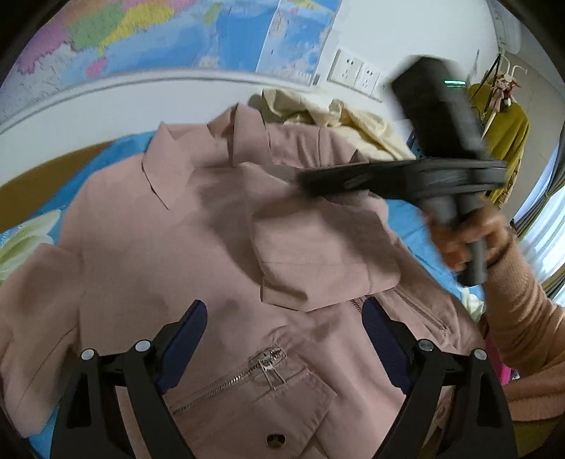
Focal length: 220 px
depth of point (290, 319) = 17.7 cm
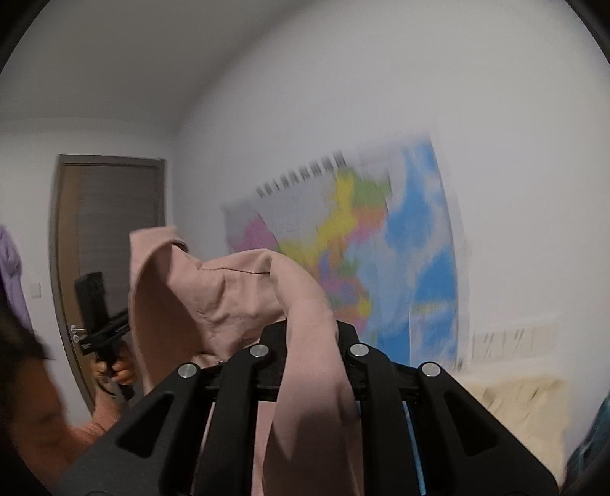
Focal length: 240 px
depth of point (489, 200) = 40.1 cm
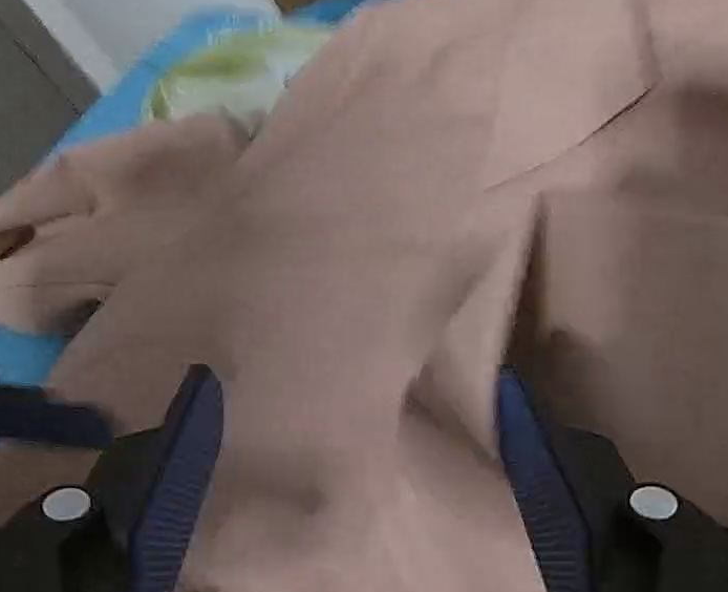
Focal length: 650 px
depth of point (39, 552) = 6.4 cm
